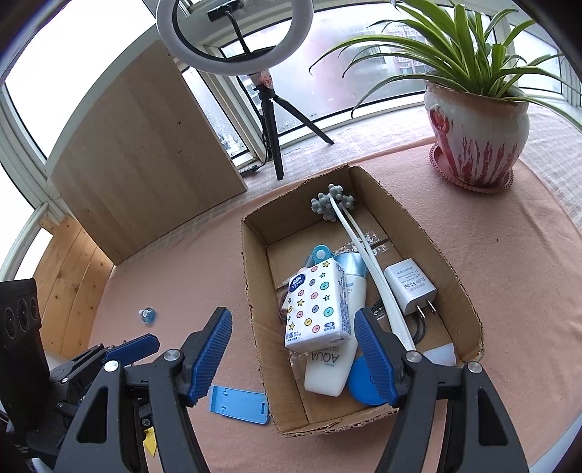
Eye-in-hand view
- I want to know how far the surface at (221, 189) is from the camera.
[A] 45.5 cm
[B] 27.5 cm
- A
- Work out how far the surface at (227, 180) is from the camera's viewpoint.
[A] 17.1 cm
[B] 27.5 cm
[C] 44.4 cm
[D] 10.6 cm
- C
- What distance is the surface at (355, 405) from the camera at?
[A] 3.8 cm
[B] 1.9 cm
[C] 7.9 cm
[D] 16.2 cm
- D
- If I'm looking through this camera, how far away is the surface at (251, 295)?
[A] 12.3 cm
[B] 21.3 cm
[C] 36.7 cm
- B
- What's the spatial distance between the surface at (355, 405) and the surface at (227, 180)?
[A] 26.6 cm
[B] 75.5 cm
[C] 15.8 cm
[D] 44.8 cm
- D
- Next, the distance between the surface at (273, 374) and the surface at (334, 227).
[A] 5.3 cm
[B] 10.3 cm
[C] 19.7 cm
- C
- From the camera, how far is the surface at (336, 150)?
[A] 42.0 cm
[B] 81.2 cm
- A
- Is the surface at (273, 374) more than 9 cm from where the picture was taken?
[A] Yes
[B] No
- A
